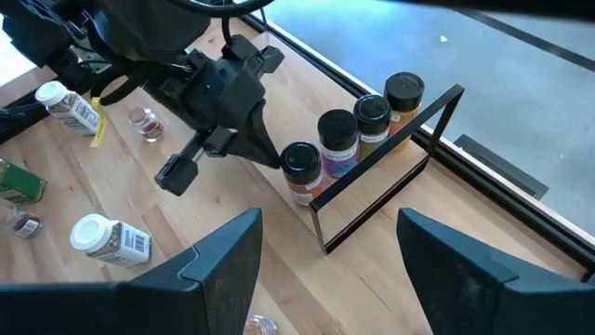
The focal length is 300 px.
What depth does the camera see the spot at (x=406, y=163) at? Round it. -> roughly 17 inches
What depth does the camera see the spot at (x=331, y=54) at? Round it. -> roughly 70 inches
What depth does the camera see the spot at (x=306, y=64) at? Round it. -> roughly 21 inches
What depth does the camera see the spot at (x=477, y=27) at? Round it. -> roughly 67 inches
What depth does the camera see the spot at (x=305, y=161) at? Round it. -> roughly 13 inches
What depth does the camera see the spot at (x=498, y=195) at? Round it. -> roughly 16 inches
